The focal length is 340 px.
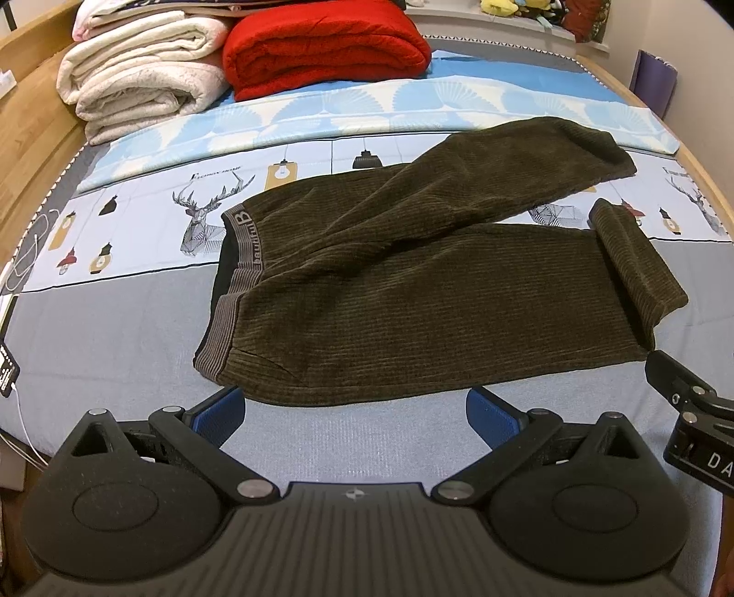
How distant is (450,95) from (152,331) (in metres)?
0.856

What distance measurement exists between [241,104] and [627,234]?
3.204 feet

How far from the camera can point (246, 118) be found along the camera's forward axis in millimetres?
756

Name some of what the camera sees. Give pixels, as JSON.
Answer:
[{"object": "white cable", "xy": [27, 261]}]

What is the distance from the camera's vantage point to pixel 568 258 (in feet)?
1.535

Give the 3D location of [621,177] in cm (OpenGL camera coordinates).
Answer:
(62.0, 30.3, -58.2)

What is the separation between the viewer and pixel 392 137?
0.661 meters

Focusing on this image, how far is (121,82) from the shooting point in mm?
648

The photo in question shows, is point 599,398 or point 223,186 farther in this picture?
point 223,186

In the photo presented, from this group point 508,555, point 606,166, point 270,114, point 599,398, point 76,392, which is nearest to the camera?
point 508,555

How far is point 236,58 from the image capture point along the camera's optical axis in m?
0.691

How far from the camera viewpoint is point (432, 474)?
13.29 inches

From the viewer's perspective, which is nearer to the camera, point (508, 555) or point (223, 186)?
point (508, 555)

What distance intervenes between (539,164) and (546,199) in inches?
4.34

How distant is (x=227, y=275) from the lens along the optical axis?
0.474 metres

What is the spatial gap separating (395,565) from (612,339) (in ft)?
1.643

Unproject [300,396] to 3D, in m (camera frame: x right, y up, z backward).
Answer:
(-0.067, -0.105, -0.389)

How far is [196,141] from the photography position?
28.44 inches
